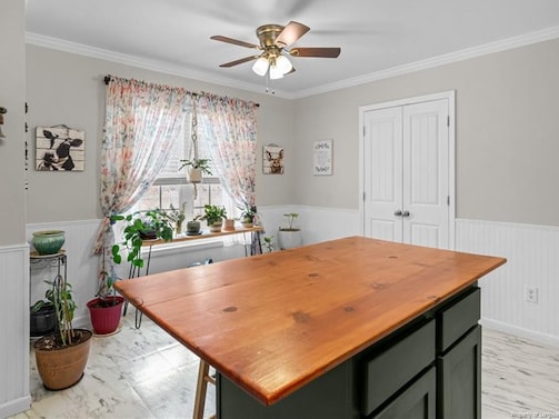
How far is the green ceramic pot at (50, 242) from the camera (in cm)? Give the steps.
Endpoints: (30, 242), (65, 242)
Actual size ~ 27.1 cm
Size in pixels = 65 - 30 = 35 px
Focal length ~ 350 px
Distance from the camera = focal length * actual size / size in pixels = 350 * 27.1 / 35 = 271.0 cm
